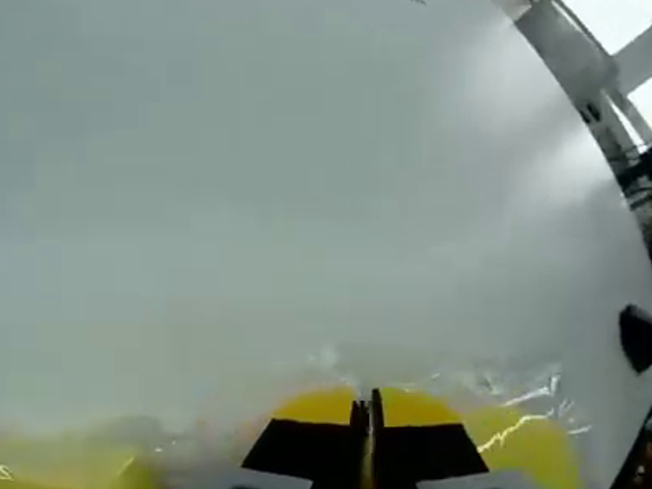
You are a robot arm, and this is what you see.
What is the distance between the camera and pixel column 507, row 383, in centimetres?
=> 15.9 centimetres.
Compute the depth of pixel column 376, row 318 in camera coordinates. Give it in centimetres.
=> 14.2 centimetres.
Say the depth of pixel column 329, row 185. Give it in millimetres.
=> 159 millimetres.
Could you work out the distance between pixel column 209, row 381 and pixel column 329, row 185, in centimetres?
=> 10.0 centimetres.
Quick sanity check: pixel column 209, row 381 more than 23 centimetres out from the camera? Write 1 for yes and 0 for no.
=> 0
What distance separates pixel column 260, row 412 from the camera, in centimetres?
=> 10.7 centimetres.
